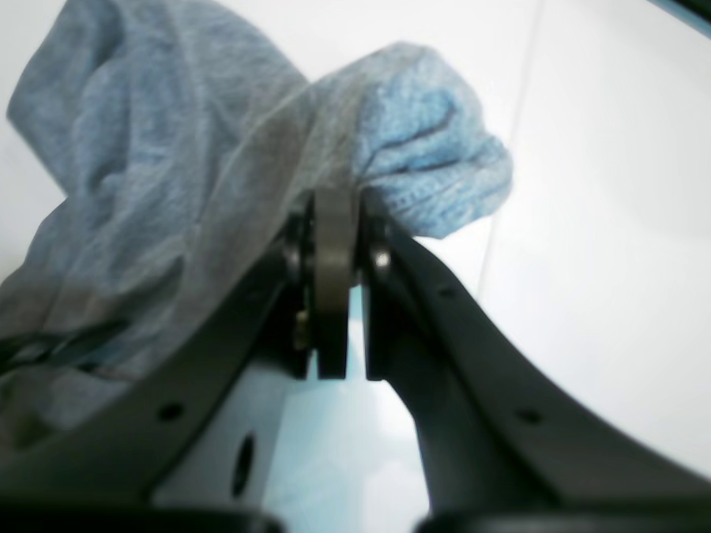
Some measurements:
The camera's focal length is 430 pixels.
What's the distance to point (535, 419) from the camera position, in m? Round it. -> Point (535, 419) sits about 0.06 m away.
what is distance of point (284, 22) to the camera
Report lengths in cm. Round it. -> Somewhere near 32 cm.
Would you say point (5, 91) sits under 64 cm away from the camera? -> yes
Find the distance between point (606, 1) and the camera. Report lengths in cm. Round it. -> About 31 cm from the camera.
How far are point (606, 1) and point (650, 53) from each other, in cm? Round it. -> Around 5 cm, point to point.
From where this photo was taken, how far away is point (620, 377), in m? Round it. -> About 0.30 m from the camera.
